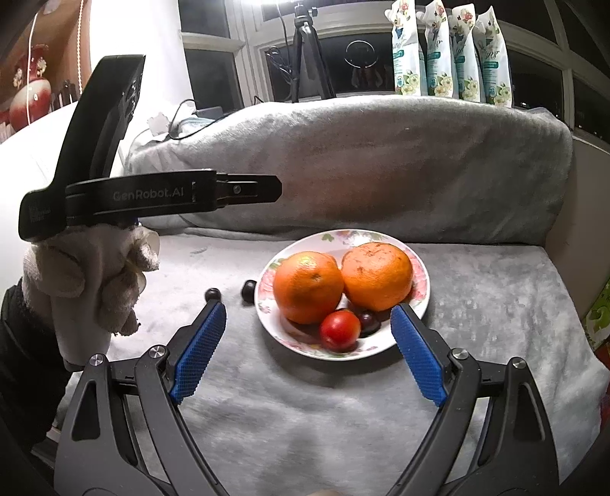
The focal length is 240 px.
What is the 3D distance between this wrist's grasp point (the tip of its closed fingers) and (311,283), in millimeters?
51

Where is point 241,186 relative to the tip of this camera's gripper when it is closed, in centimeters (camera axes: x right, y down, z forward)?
(-4.0, -6.9, 0.4)

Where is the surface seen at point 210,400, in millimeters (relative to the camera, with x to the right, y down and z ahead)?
(-88, 146, 165)

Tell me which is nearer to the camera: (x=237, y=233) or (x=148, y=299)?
(x=148, y=299)

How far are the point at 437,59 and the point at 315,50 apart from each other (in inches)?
8.92

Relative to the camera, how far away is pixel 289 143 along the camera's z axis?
27.2cm

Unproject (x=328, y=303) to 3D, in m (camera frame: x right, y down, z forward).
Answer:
(0.018, 0.051, 0.186)

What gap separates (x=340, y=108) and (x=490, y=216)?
241mm

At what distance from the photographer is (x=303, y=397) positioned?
0.163 metres

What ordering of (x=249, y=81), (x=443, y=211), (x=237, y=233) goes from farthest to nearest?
(x=249, y=81)
(x=237, y=233)
(x=443, y=211)

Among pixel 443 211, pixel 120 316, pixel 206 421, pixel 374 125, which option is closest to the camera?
pixel 120 316

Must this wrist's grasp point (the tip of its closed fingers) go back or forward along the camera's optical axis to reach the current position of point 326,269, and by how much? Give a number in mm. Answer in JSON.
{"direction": "forward", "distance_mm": 59}

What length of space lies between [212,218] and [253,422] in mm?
353

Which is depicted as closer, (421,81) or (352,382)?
(352,382)

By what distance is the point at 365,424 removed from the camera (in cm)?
13.3

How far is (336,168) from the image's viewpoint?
277 millimetres

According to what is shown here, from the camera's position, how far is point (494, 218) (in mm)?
242

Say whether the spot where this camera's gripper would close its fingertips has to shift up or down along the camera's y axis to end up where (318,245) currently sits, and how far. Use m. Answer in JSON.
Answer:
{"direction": "up", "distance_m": 0.030}

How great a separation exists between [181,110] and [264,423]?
50.3 cm

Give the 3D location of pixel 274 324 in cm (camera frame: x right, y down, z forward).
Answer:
(-2.9, 7.7, 20.6)

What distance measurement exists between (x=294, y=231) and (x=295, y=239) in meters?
0.012

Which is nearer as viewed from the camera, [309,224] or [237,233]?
[309,224]

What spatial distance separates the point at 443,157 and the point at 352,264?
0.172 meters

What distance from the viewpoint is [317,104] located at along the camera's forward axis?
25.6 cm

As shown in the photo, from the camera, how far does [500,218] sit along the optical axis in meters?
0.238

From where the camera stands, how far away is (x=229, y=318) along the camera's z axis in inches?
9.94

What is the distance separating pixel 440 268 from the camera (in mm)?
255
